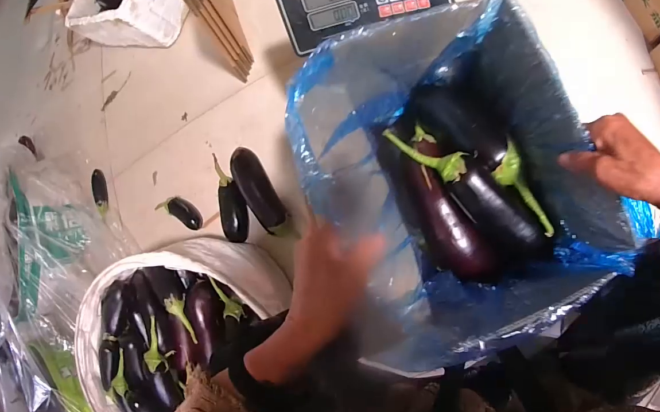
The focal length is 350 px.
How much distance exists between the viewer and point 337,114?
0.359 meters

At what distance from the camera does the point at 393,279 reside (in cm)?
33.7

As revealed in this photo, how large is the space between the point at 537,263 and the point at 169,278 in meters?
0.683

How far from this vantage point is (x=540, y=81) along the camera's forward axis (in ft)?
0.915

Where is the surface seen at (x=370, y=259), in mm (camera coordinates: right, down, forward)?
(36, 49, 322)

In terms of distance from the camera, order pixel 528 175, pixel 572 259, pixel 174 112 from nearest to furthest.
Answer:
pixel 572 259 < pixel 528 175 < pixel 174 112

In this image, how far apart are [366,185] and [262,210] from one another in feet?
1.518

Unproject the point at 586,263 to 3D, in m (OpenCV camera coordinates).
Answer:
(0.249, 0.062, 0.276)

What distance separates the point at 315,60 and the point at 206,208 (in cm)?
64.1

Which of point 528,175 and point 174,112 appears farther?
point 174,112

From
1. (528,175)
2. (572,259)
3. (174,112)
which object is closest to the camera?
(572,259)

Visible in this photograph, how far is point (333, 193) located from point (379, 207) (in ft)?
0.200

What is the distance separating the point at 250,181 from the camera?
78.5 cm

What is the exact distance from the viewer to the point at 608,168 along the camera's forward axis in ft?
0.726

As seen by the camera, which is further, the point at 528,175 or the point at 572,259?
the point at 528,175

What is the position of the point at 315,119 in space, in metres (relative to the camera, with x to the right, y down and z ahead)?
(-0.014, -0.081, 0.325)

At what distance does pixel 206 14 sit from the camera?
1.904 ft

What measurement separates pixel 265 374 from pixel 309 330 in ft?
0.181

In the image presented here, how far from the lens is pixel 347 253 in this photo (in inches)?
12.16

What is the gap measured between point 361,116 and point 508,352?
39.7 centimetres

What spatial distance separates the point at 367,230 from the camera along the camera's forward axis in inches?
13.07

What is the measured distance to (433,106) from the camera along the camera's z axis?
43.4 centimetres
